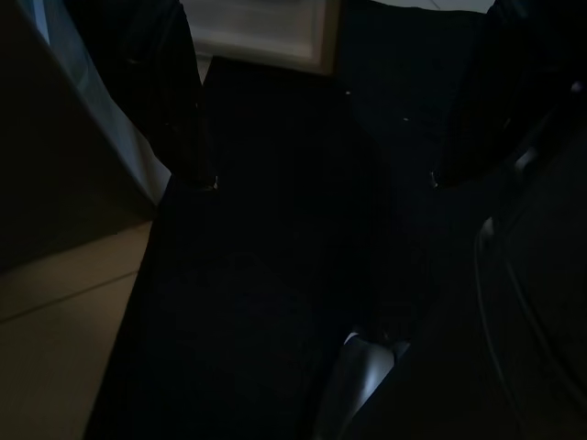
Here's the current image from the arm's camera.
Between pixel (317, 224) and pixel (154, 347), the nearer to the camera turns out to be pixel (154, 347).
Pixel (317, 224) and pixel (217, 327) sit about 0.255 metres from each other.
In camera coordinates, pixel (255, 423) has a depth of 0.531 metres.
